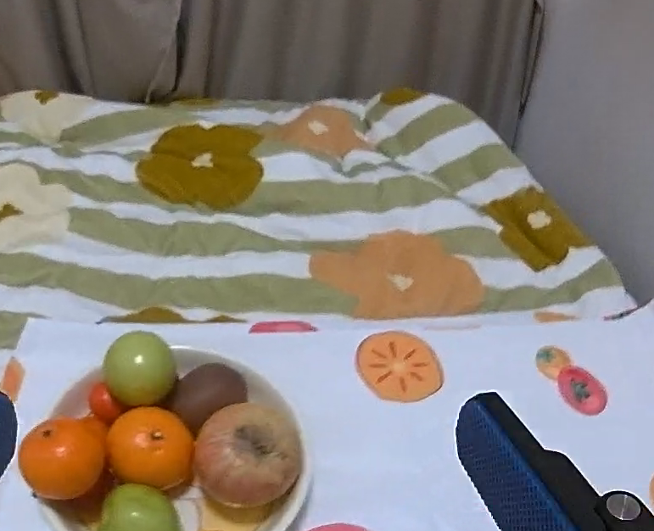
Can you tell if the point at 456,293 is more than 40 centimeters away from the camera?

Yes

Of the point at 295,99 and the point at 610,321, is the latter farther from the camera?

No

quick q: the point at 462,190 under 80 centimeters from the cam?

No

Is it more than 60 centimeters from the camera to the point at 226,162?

Yes

